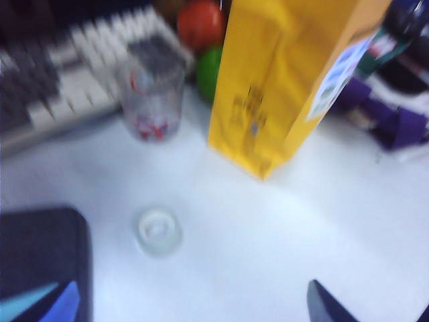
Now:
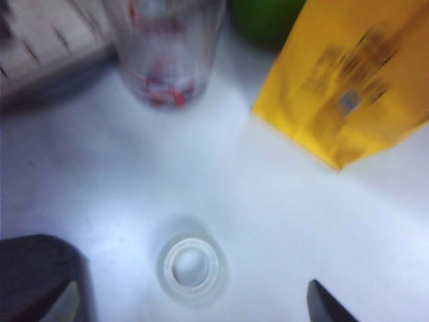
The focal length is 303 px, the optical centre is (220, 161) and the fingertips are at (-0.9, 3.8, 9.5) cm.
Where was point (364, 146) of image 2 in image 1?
[269, 158]
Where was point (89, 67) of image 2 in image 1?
[104, 116]
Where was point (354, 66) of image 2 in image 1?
[250, 105]
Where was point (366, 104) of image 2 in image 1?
[261, 128]
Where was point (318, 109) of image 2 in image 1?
[243, 136]
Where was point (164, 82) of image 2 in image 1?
[148, 121]
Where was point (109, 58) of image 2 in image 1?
[117, 111]
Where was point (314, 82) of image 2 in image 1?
[235, 118]
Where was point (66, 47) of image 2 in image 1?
[91, 104]
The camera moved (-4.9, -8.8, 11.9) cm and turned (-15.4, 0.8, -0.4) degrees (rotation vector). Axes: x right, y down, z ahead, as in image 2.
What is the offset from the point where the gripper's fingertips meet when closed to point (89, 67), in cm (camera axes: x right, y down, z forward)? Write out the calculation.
Match in image 1: (104, 116)
Lens distortion: small
With the camera's turn undone = (104, 116) rotated by (15.4, -0.8, 0.4) degrees = (90, 26)
Shift in y = 26 - 67 = -41 px
Pixels from centre = 26 - 161 = -135 px
Depth = (focal length × move down - pixels from centre × move ahead) / shift = (303 × (-8.8) - (-135) × 11.9) / (-41) = (-2666.4 - (-1606.5)) / (-41) = -1059.9 / (-41) = 25.9 cm
Right of the camera = (x - centre x) × depth / focal length = (89 - 220) × 25.9 / 303 = -11.2 cm
Down from the camera = (y - centre y) × depth / focal length = (67 - 161) × 25.9 / 303 = -8.0 cm
Offset = (right, down, depth) - fingertips = (-11.2, -8.0, 25.9) - (-0.9, 3.8, 9.5) = (-10.3, -11.8, 16.4) cm
Would closing now pinch that exact spot? no
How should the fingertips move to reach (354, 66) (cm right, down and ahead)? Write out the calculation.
Match in image 1: (250, 105)
Lens distortion: small
With the camera's turn undone = (250, 105) rotated by (15.4, -0.8, 0.4) degrees = (249, 14)
Shift in x = 249 - 354 = -105 px
Pixels from centre = 249 - 220 = 29 px
Depth = (focal length × move right - pixels from centre × move ahead) / shift = (303 × (-4.9) - 29 × 11.9) / (-105) = (-1484.7 - 345.1) / (-105) = -1829.8 / (-105) = 17.4 cm
Right of the camera = (x - centre x) × depth / focal length = (354 - 220) × 17.4 / 303 = 7.7 cm
Down from the camera = (y - centre y) × depth / focal length = (66 - 161) × 17.4 / 303 = -5.5 cm
Offset = (right, down, depth) - fingertips = (7.7, -5.5, 17.4) - (-0.9, 3.8, 9.5) = (8.6, -9.3, 7.9) cm
Would closing now pinch that exact spot? no
